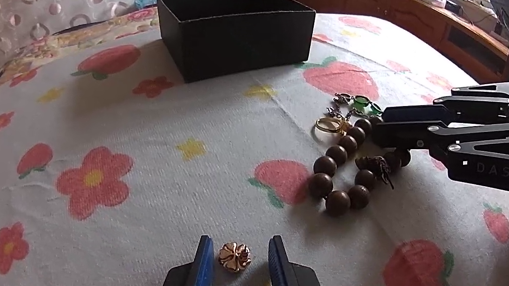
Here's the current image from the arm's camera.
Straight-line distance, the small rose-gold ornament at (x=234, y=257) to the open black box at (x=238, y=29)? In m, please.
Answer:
0.176 m
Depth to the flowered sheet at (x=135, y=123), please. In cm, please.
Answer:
19.0 cm
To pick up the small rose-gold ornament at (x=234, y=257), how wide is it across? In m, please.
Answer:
0.015 m
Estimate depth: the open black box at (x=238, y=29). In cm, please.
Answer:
20.2 cm
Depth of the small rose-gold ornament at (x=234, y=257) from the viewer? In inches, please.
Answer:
4.9 in
